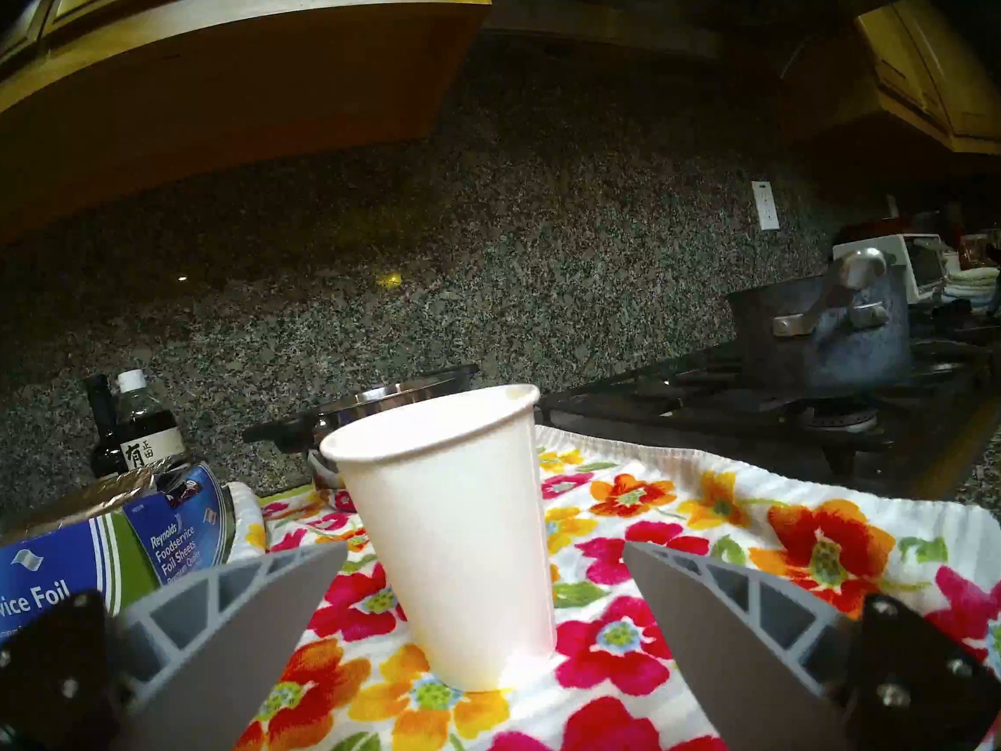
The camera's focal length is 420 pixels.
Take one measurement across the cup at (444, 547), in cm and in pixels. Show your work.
True span ≈ 12.5 cm
Endpoints: (427, 400), (462, 690)
Span in pixels = √((462 - 427)² + (690 - 400)²) = 292 px
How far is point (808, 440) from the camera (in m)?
0.262
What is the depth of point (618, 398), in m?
0.530
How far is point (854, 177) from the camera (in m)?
0.993
